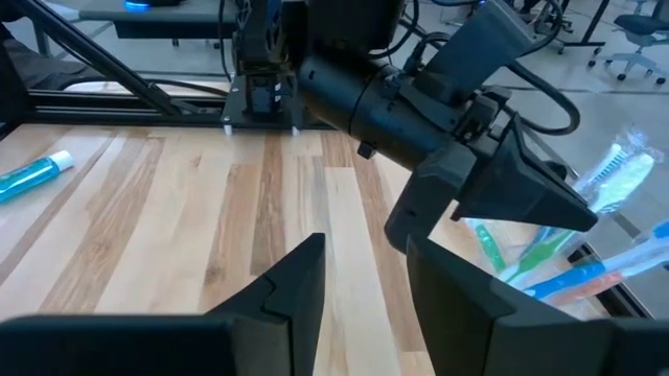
Prompt: Tell the distance of the fingers tips to the toothbrush located at [621, 189]. Roughly is fine. Reply in plain English.
Response: From the end effector fingertips to the toothbrush located at [621, 189] it is 8 inches.

